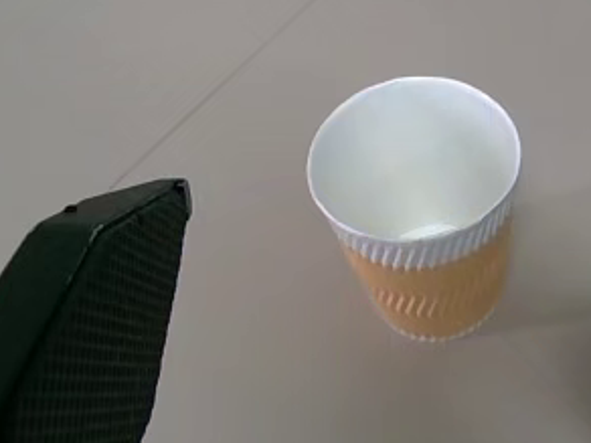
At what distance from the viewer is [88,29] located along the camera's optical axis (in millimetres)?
493

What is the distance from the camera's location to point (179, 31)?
47.1 centimetres

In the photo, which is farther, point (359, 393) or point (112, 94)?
point (112, 94)

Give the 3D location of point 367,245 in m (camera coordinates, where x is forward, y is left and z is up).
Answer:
(0.260, -0.024, -0.008)

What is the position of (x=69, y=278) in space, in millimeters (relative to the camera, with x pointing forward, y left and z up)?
(73, 20, -5)

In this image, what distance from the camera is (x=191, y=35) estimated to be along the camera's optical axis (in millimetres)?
466

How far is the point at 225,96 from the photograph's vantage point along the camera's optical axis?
0.431 m

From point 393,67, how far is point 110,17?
19.0cm

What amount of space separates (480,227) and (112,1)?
0.337 m

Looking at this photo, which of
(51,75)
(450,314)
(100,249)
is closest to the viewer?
(100,249)

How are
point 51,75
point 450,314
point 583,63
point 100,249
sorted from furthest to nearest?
point 51,75 > point 583,63 > point 450,314 > point 100,249

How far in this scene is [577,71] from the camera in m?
0.377

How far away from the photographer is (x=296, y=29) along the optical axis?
44.7 cm

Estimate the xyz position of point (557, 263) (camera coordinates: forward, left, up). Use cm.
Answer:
(32.6, -10.9, -1.8)

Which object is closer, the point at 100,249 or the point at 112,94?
the point at 100,249

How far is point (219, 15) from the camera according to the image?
469 millimetres

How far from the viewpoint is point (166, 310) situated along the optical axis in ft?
0.327

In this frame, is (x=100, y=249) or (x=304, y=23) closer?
(x=100, y=249)

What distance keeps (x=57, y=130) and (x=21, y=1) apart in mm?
134

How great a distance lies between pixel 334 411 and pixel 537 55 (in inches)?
8.02

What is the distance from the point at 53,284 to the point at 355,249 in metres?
0.202

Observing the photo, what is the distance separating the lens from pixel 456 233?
0.820 feet

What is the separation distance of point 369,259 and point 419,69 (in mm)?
169
